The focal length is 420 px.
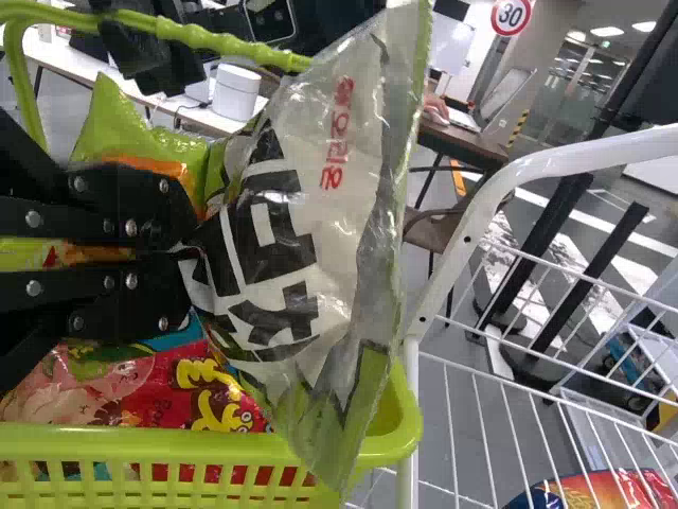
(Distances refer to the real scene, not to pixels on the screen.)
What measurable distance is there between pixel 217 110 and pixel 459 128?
76.6 centimetres

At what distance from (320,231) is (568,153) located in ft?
0.681

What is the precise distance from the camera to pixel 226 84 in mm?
1274

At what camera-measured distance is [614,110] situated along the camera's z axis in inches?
59.32

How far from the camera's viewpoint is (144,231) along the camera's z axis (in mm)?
136

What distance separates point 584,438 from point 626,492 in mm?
1681

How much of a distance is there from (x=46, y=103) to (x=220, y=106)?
2.265m

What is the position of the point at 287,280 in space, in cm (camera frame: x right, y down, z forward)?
(-1.7, 0.9, 12.5)

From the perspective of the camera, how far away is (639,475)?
0.310 metres

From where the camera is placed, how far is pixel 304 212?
0.123m

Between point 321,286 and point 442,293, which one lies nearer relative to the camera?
point 321,286

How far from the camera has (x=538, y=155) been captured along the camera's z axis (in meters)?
0.266

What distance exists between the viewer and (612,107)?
151.6 centimetres

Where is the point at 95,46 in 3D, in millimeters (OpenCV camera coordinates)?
(-845, -704, 1410)

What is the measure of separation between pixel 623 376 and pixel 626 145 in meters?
2.241

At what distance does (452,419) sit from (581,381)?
811 mm

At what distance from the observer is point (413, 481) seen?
0.236 m

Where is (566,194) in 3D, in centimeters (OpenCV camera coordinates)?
(95.5, -24.7, 178.2)

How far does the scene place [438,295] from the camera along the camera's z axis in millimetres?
322
